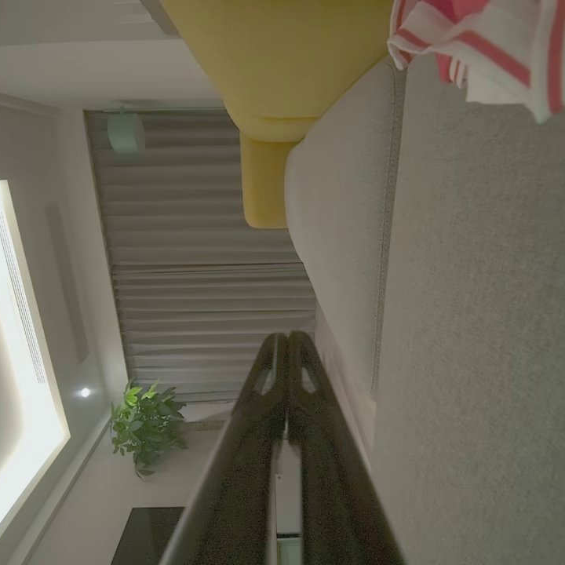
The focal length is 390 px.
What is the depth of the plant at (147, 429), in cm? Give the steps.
Actual span ~ 57.2 cm
Edges: (111, 432), (178, 427)
Apparent span = sqrt((178 - 111)**2 + (432 - 427)**2) = 67 px
Depth = focal length * actual span / apparent span = 390 * 57.2 / 67 = 333.0 cm
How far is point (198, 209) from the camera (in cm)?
350.3
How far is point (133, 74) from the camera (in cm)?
205.4
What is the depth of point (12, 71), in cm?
191.3
